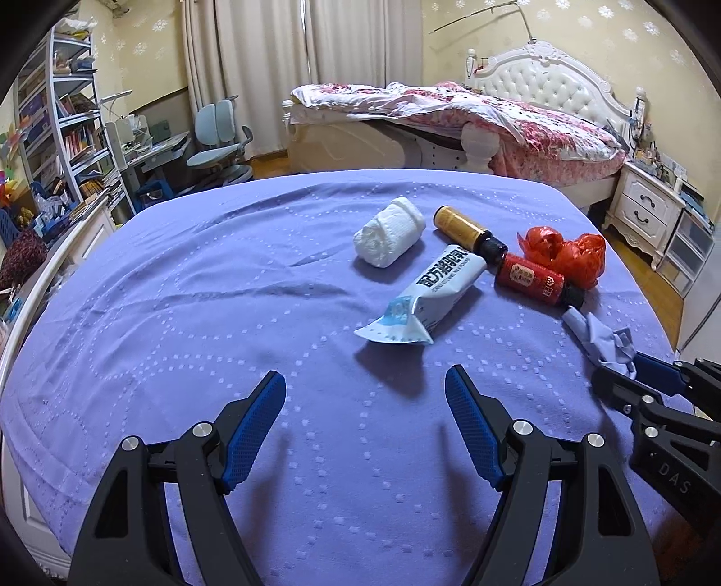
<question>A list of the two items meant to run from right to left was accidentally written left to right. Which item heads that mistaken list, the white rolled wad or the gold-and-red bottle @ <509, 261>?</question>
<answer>the white rolled wad</answer>
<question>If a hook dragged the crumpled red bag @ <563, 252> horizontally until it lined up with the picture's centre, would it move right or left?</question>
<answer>left</answer>
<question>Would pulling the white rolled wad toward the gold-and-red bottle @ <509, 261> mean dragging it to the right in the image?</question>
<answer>yes</answer>
